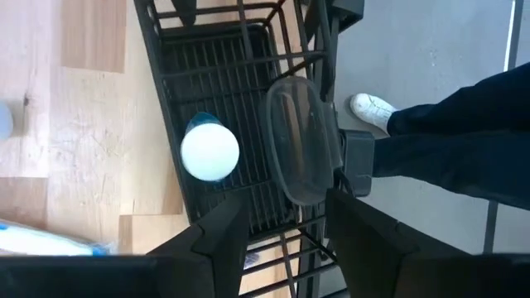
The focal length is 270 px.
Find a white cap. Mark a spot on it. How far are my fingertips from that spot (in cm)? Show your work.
Where the fingertips would meet: at (291, 198), depth ≈ 11.0 cm
White cap: at (209, 146), depth ≈ 10.1 cm
Forward = object depth - fingertip depth = 10.1 - 11.0 = -0.9 cm
Right of the fingertips ≈ -3.2 cm
Down from the fingertips ≈ -2.1 cm
Distance = sqrt(forward^2 + right^2 + down^2) = sqrt((-0.9)^2 + (-3.2)^2 + (-2.1)^2) = 3.9 cm
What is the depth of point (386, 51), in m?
1.153
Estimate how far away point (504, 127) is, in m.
0.675
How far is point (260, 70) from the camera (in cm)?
19.9
